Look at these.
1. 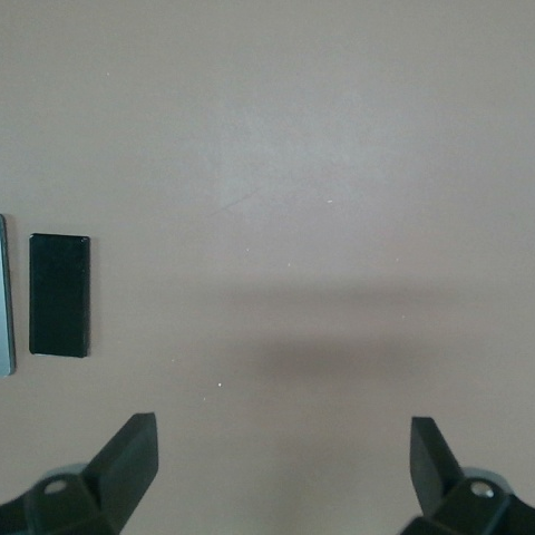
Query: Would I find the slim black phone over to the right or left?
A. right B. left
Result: B
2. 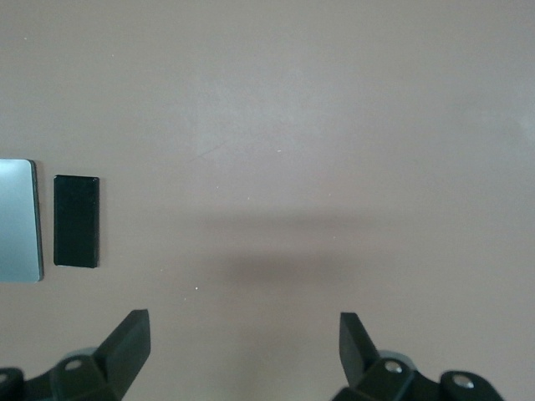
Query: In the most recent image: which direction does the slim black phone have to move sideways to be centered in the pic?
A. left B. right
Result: B
